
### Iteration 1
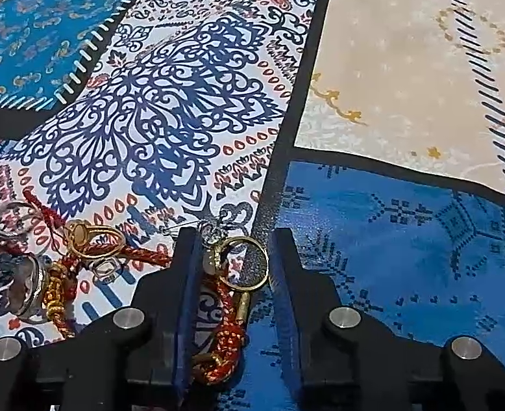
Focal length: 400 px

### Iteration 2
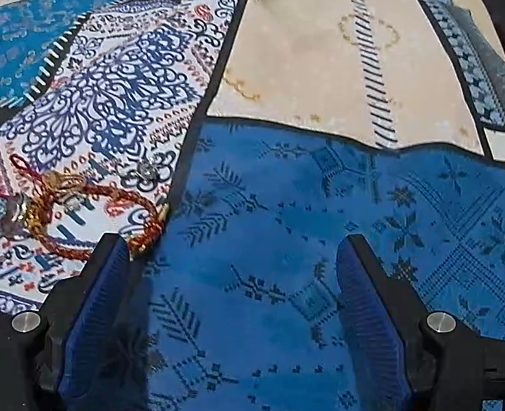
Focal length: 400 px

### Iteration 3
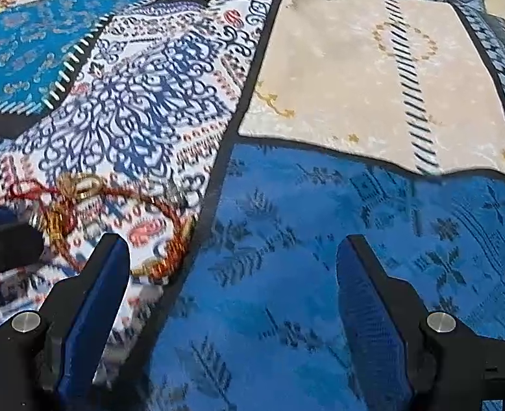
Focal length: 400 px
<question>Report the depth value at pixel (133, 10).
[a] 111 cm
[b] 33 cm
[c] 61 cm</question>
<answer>b</answer>
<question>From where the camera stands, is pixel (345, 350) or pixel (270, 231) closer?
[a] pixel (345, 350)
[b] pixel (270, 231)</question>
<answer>a</answer>
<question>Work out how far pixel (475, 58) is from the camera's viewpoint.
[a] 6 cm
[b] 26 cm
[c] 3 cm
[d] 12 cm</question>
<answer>b</answer>
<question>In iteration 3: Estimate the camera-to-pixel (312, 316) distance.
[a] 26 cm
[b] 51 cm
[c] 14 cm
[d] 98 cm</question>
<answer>c</answer>
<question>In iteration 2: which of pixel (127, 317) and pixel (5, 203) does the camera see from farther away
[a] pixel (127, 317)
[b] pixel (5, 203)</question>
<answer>b</answer>
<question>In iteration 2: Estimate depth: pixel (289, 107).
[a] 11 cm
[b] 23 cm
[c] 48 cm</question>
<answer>b</answer>
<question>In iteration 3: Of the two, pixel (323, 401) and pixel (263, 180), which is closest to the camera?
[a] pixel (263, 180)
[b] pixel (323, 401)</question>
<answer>b</answer>
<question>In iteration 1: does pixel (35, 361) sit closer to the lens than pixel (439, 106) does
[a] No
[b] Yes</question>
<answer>b</answer>
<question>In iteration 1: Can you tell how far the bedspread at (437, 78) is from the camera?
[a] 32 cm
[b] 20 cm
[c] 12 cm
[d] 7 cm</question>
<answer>b</answer>
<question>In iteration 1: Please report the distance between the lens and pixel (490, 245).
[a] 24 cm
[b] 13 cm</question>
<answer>b</answer>
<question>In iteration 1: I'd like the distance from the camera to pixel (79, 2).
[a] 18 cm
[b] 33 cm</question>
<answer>b</answer>
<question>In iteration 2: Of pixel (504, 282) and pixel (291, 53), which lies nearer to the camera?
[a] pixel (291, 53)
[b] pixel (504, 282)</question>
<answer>b</answer>
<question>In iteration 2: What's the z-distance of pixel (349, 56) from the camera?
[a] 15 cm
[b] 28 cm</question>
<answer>b</answer>
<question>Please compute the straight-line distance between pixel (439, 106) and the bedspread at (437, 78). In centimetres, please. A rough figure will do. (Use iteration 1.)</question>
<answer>3 cm</answer>
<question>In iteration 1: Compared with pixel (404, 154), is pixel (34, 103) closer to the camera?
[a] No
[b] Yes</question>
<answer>a</answer>
